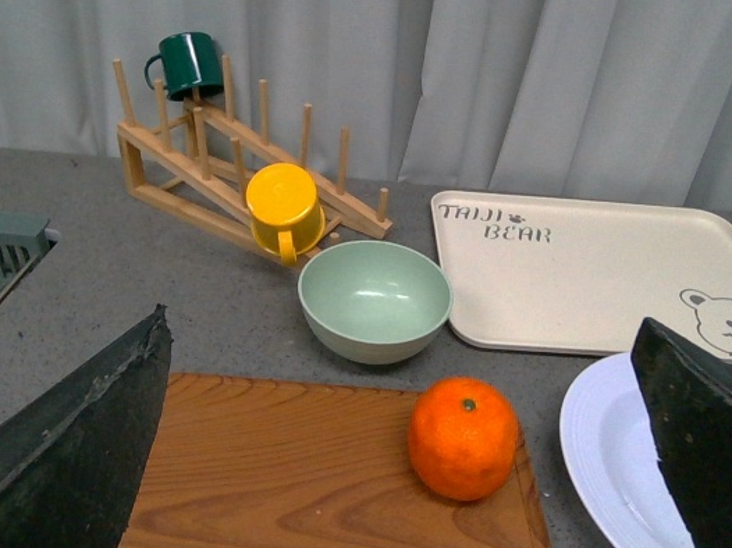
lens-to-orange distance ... 0.347 m.
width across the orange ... 0.073 m.
